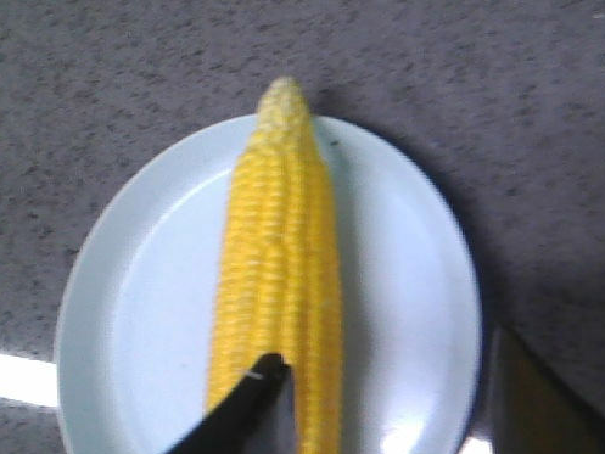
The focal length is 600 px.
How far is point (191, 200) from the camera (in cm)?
27.3
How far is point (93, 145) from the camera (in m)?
0.30
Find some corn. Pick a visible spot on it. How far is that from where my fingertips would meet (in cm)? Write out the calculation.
Where the fingertips would meet: pixel (398, 393), depth ≈ 11.7 cm
Corn: pixel (280, 286), depth ≈ 20.8 cm
Forward = object depth - fingertip depth = 20.8 - 11.7 = 9.1 cm
Right of the fingertips ≈ -3.9 cm
Down from the fingertips ≈ -1.2 cm
Straight-line distance = sqrt(forward^2 + right^2 + down^2) = sqrt(9.1^2 + (-3.9)^2 + (-1.2)^2) = 10.0 cm
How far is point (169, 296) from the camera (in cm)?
27.1
